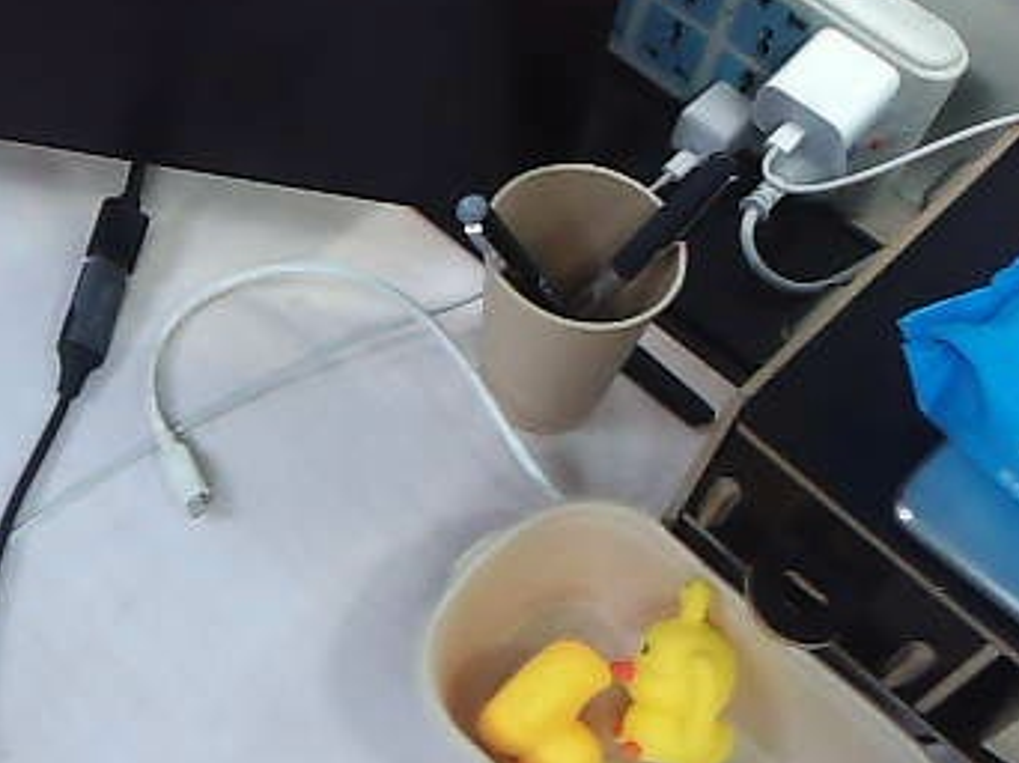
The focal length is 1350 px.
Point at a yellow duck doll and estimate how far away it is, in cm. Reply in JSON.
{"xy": [677, 681], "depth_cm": 46.3}
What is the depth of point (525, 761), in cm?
45.8
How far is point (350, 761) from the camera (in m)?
0.481
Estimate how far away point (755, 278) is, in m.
0.615
